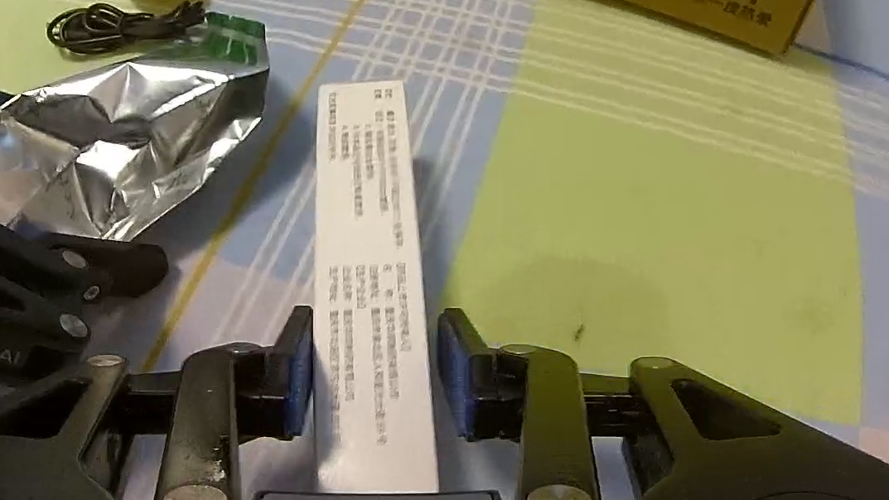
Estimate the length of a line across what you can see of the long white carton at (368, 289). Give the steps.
Actual size ≈ 2.3 cm
Edges: (314, 293), (423, 285)
Size in pixels = √((423 - 314)² + (293 - 285)²) = 109 px
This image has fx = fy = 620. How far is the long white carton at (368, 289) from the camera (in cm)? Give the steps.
Distance = focal length · actual size / size in pixels = 620 · 2.3 / 109 = 13.1 cm
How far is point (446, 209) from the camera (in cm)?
20.1
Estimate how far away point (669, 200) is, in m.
0.196
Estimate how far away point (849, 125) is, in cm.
20.7
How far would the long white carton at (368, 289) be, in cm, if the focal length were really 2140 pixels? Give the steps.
Distance = focal length · actual size / size in pixels = 2140 · 2.3 / 109 = 45.2 cm
